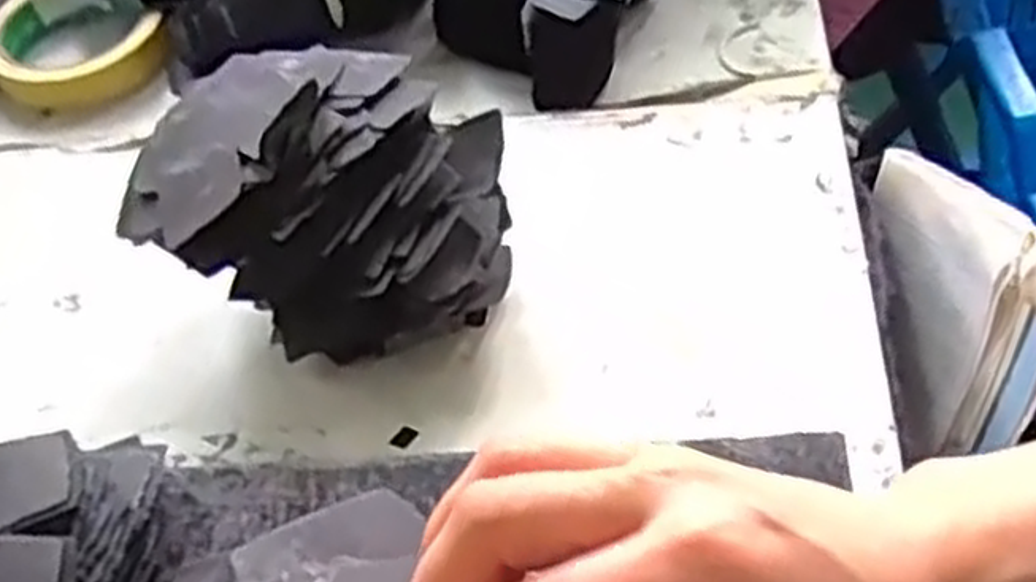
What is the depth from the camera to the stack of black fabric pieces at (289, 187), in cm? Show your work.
Opposite edges: (117, 219), (511, 219)
Physical span across the line of sight: about 15.6 cm
Span in pixels = 511 - 117 = 394 px
Focal length: about 1170 px
Depth = focal length * physical span / span in pixels = 1170 * 15.6 / 394 = 46.3 cm
